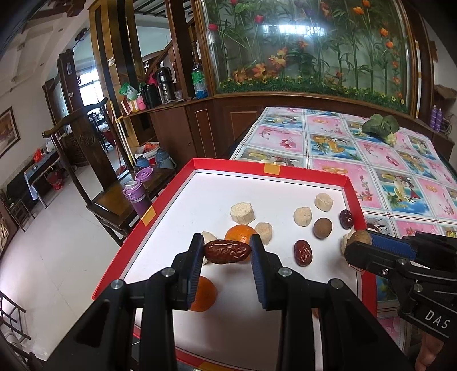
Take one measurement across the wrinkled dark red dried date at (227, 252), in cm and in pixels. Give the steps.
Actual size ≈ 1.4 cm
Opposite edges: (227, 240), (227, 263)
Size in pixels = 263 − 240 = 23 px
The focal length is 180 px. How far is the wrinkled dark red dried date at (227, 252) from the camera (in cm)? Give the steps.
Distance = focal length × actual size ÷ size in pixels = 180 × 1.4 ÷ 23 = 11.0 cm
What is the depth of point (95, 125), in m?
2.68
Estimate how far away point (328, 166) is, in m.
0.29
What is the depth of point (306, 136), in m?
0.40
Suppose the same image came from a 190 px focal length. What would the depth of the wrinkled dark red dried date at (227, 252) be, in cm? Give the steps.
Distance = focal length × actual size ÷ size in pixels = 190 × 1.4 ÷ 23 = 11.6 cm
